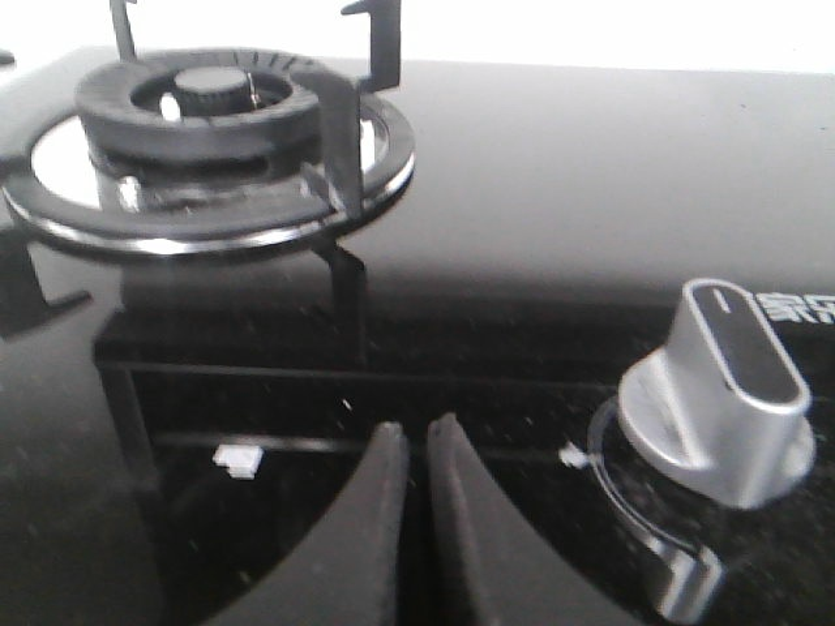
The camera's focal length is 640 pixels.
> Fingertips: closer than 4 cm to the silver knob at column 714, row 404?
No
